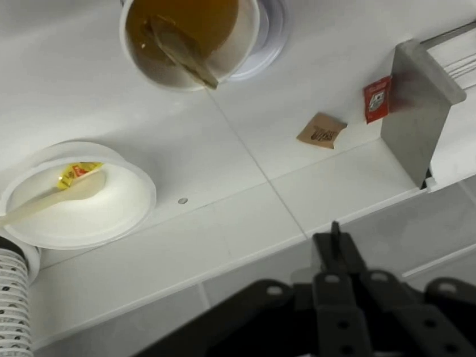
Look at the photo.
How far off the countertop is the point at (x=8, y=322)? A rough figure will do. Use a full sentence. The point at (x=8, y=322) is 5 inches above the countertop.
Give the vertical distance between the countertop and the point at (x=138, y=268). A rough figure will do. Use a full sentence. Relative to the countertop, the height of the point at (x=138, y=268) is 2 inches.
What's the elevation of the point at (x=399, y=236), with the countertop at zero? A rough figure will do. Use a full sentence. Measured up from the countertop, the point at (x=399, y=236) is at 6 inches.
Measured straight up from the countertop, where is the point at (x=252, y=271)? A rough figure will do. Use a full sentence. The point at (x=252, y=271) is 5 inches above the countertop.
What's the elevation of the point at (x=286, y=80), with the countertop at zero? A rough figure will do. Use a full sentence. The point at (x=286, y=80) is 0 inches above the countertop.
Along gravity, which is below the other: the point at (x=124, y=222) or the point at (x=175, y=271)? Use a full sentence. Of the point at (x=124, y=222) and the point at (x=175, y=271), the point at (x=124, y=222) is lower.
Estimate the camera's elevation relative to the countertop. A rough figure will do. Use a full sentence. The lens's height over the countertop is 14 inches.
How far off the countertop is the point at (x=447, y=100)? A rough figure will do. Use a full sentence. Relative to the countertop, the height of the point at (x=447, y=100) is 4 inches.
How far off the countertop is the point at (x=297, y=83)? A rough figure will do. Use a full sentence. Relative to the countertop, the height of the point at (x=297, y=83) is 0 inches.
